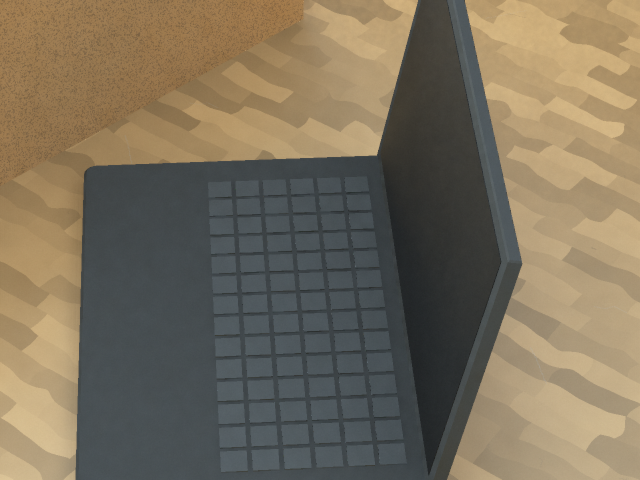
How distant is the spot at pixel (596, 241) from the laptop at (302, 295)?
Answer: 0.21 m
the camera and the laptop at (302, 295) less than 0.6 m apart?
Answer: no
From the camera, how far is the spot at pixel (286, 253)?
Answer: 1.28 m
